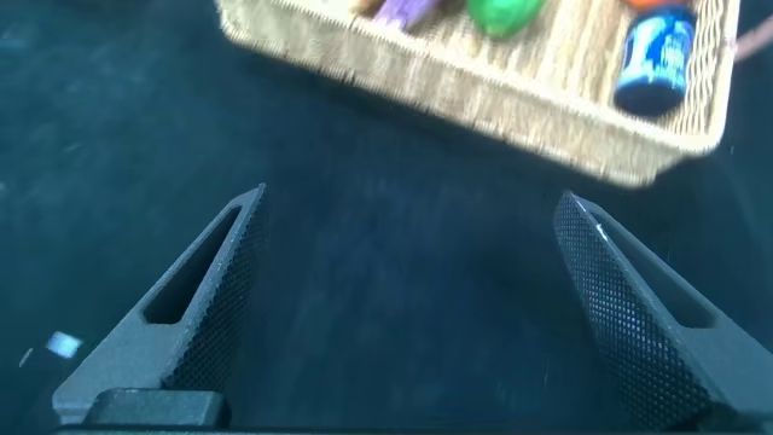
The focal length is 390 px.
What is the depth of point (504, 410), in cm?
26.2
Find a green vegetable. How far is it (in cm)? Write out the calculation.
Location: (503, 24)
Edge pixels: (472, 18), (533, 18)
Span in pixels = 533 - 472 = 61 px
True span ≈ 4.8 cm
Distance from the camera = focal length * true span / span in pixels = 390 * 4.8 / 61 = 30.7 cm
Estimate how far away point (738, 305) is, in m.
0.294
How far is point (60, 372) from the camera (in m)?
0.253
